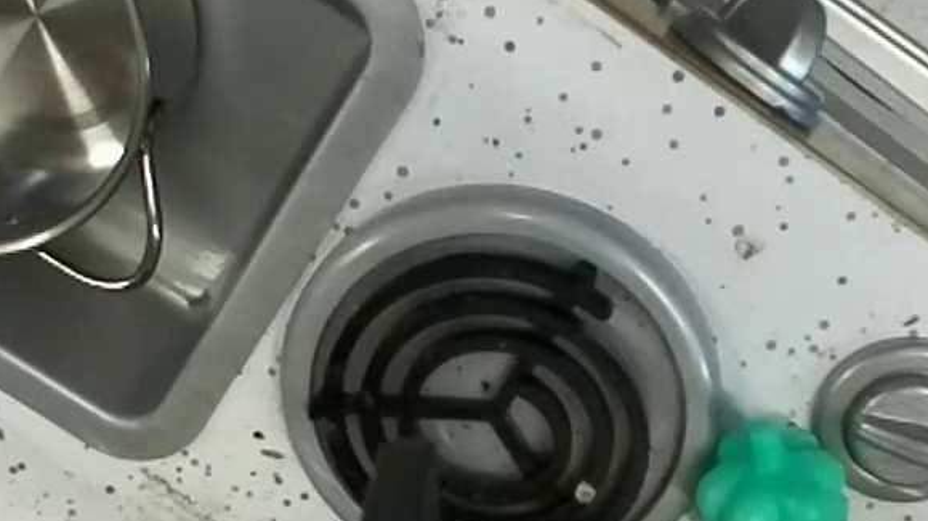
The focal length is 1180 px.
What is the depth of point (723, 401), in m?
0.357
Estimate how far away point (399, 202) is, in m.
0.346
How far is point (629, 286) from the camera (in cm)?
33.7
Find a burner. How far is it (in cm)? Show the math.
Location: (483, 318)
Opposite edges: (308, 411), (643, 411)
Size in the image = 643 − 308 = 335 px
Physical size ≈ 10.3 cm
Depth = focal length × physical size / size in the image = 1180 × 10.3 / 335 = 36.3 cm
